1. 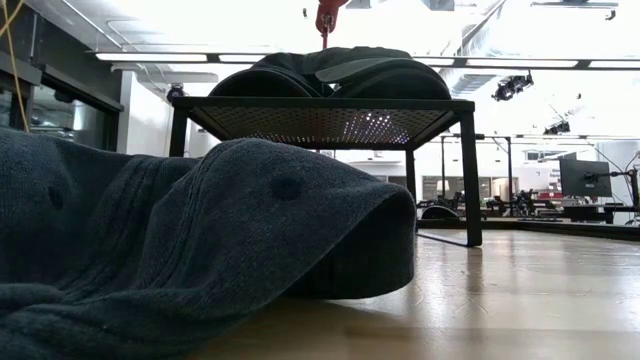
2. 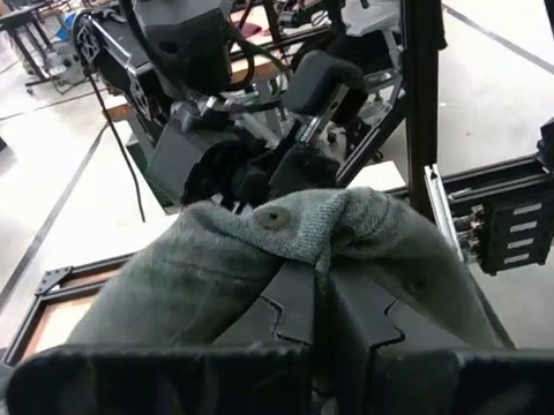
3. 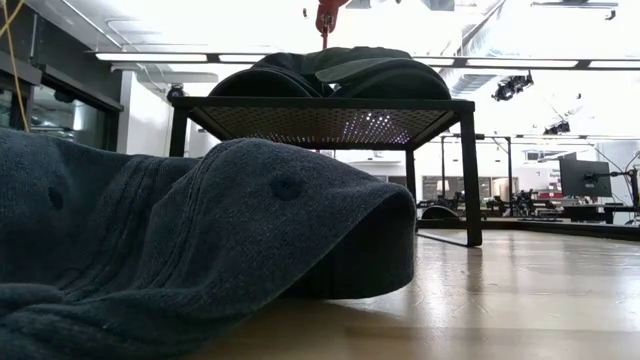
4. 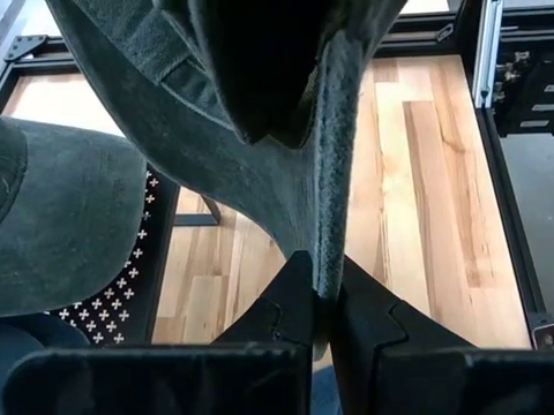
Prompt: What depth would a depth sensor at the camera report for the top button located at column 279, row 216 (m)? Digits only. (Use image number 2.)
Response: 0.10

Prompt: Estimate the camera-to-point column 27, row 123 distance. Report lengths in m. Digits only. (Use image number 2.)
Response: 4.31

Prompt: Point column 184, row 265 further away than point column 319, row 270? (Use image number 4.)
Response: Yes

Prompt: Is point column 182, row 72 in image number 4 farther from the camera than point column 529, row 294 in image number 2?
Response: No

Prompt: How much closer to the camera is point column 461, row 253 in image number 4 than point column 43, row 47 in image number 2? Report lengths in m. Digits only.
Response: 4.33

